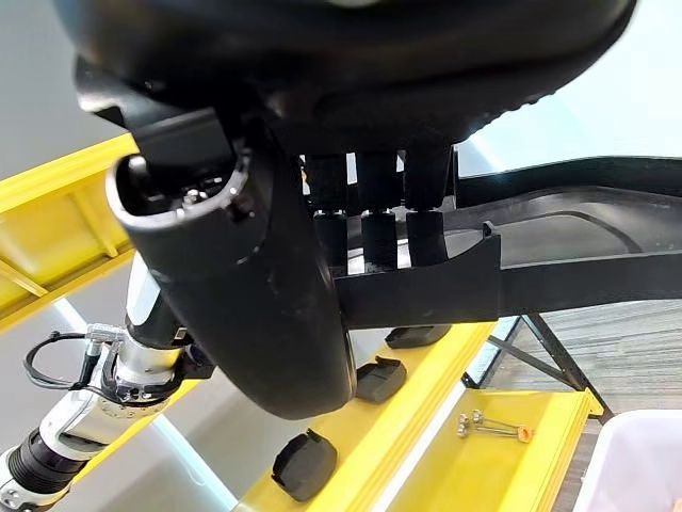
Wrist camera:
How far are the spot at pixel [88, 342] and the spot at pixel [49, 493] from each other? (Unit: millimetres)
approx. 165 millimeters
Of the spot at pixel [88, 342] and the spot at pixel [627, 193], which is a longer way from the camera?
the spot at pixel [88, 342]
need distance the spot at pixel [612, 301] to the spot at pixel [449, 63]
(Unit: millimetres)
approx. 93 millimeters
Which is the more faraway one, the spot at pixel [449, 63] or the spot at pixel [49, 493]?
the spot at pixel [49, 493]
Who's closer to the camera, the spot at pixel [612, 301] or the spot at pixel [583, 415]?
the spot at pixel [612, 301]
distance from camera to the spot at pixel [317, 256]? (Unit: millimetres)
approx. 66 millimeters
From the spot at pixel [583, 415], how far is the spot at pixel [317, 256]? (Unit: millimetres)
approx. 1068 millimeters
